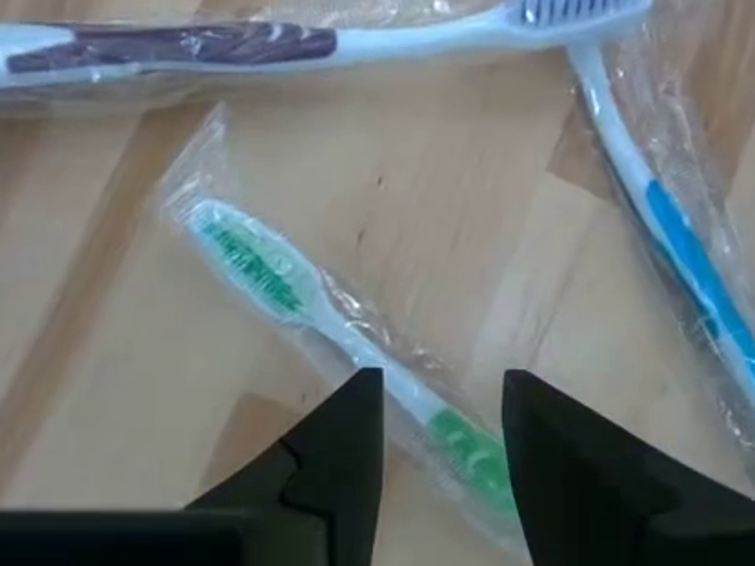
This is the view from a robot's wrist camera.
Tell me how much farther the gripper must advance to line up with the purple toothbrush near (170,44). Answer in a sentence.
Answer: Depth-wise, along the approach, the purple toothbrush near (170,44) lies in front of the fingers by 3.2 centimeters.
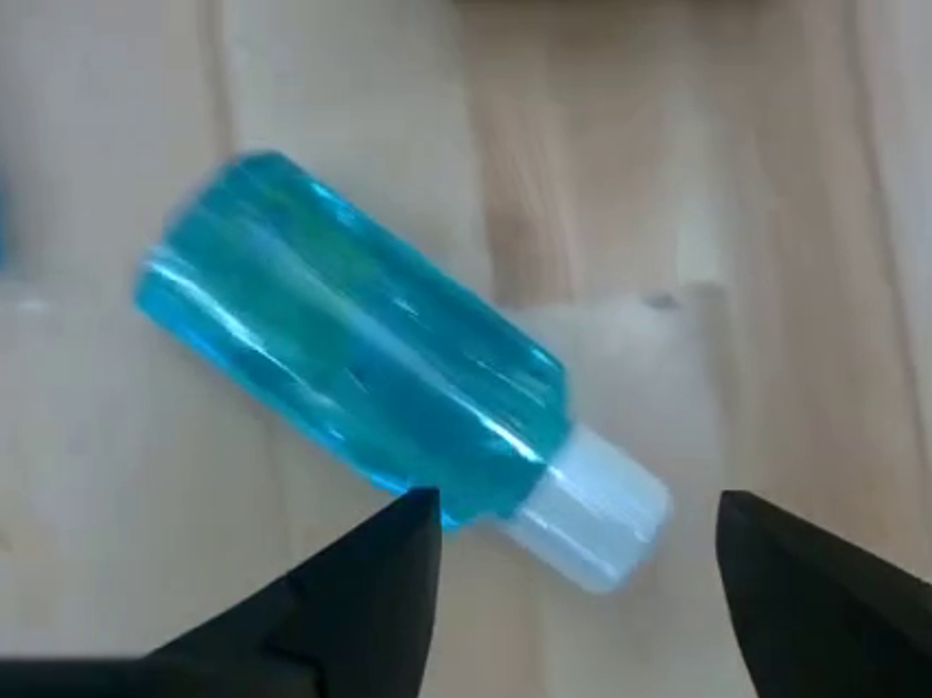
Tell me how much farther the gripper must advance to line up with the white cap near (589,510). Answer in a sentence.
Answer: Depth-wise, along the approach, the white cap near (589,510) lies in front of the fingers by 0.8 centimeters.
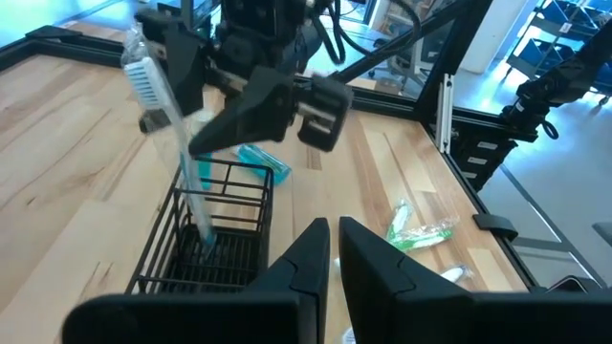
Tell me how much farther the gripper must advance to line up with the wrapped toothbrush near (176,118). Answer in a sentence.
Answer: Depth-wise, along the approach, the wrapped toothbrush near (176,118) lies in front of the fingers by 9.3 centimeters.
